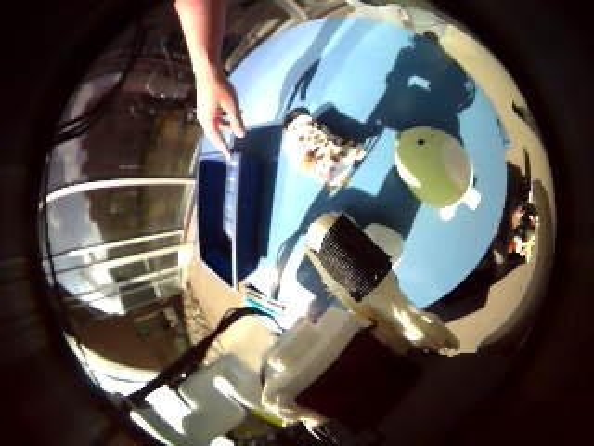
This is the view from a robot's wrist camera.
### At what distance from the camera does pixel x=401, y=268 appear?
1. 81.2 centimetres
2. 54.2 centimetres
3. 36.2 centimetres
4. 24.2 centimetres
4

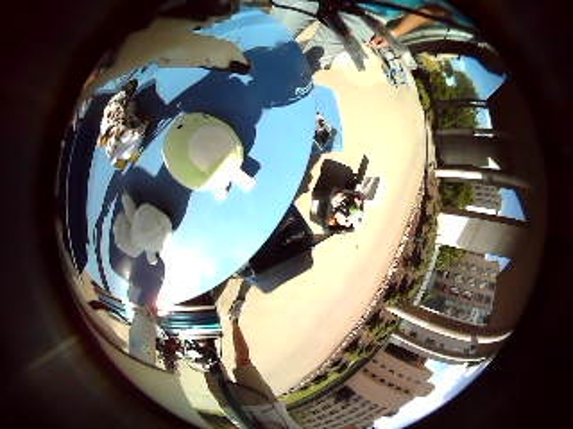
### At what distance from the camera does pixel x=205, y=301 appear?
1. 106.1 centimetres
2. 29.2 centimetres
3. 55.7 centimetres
2

